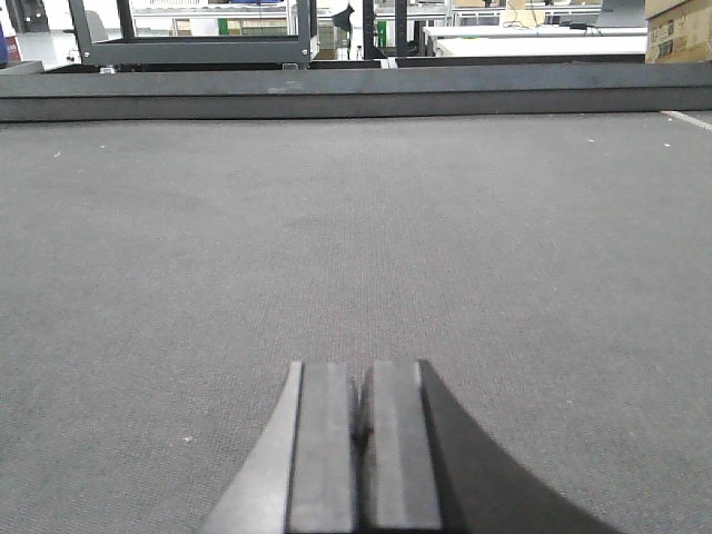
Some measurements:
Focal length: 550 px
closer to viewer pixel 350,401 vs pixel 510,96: Pixel 350,401
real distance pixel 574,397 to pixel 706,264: 0.230 m
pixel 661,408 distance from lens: 0.310 m
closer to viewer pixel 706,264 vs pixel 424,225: Pixel 706,264
